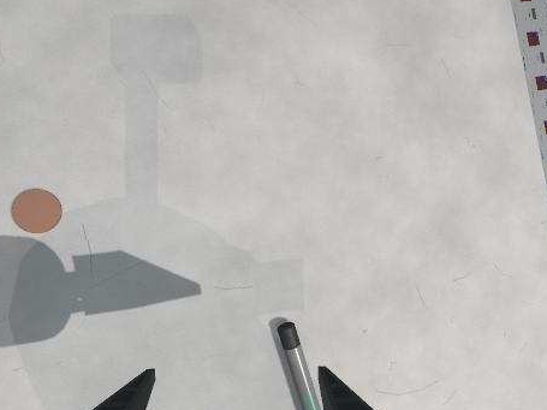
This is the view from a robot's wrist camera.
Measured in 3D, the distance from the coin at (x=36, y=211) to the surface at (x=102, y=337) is 7.7 centimeters.
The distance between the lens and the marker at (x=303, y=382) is 22.9 centimeters.
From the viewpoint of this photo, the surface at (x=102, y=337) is 21.1 centimeters away.
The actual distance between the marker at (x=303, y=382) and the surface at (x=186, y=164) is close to 14.8 centimeters.
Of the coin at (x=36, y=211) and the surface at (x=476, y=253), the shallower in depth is the coin at (x=36, y=211).
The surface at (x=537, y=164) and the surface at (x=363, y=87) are 15.7 centimeters apart.
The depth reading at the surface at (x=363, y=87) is 26.3 centimeters.
